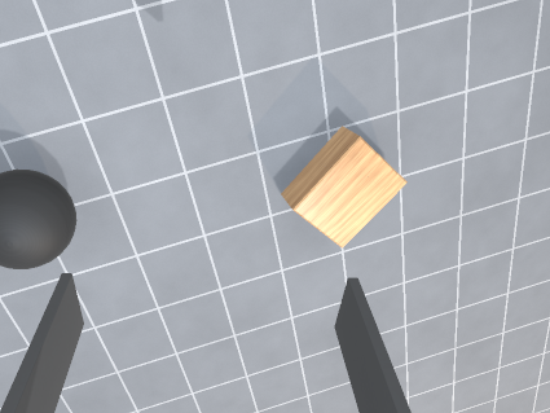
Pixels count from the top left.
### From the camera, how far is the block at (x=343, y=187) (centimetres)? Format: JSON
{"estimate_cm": 28.2}

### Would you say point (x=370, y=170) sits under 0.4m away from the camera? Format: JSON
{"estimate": true}

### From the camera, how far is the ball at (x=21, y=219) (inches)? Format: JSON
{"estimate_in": 8.0}

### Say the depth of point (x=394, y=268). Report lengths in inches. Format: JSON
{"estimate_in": 14.4}

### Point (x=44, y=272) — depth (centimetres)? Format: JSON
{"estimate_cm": 27.5}

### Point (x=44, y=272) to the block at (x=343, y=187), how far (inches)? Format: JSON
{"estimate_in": 8.5}

